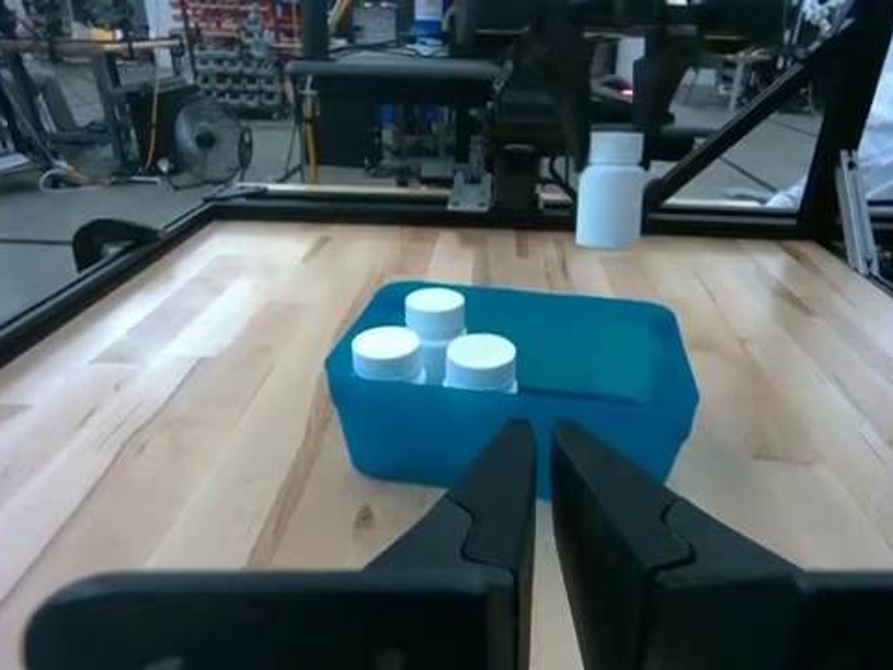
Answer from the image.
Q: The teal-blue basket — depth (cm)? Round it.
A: About 42 cm.
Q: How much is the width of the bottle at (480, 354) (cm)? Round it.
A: Something like 3 cm.
